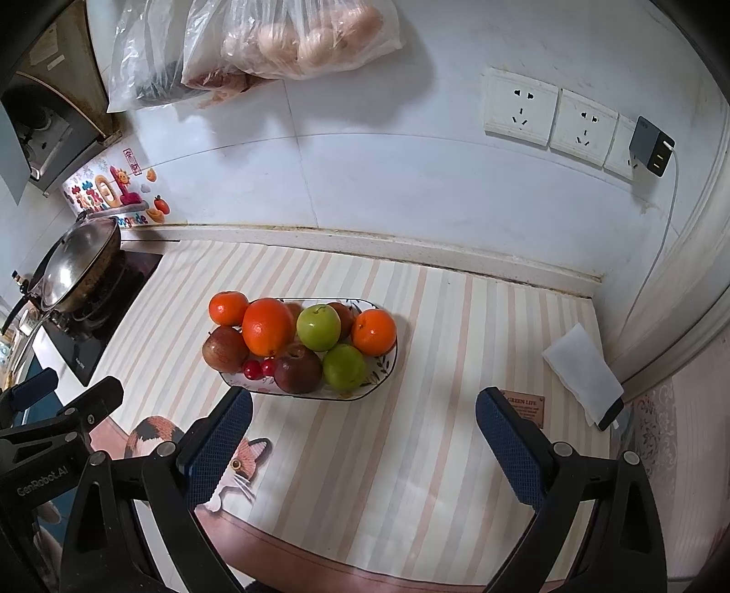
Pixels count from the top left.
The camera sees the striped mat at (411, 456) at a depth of 31 centimeters.
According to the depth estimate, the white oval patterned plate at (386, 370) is 36 centimeters from the camera.
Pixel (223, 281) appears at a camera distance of 52 centimeters.
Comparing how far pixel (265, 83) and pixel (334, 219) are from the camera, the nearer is pixel (265, 83).
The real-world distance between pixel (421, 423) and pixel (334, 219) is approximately 36 centimeters.
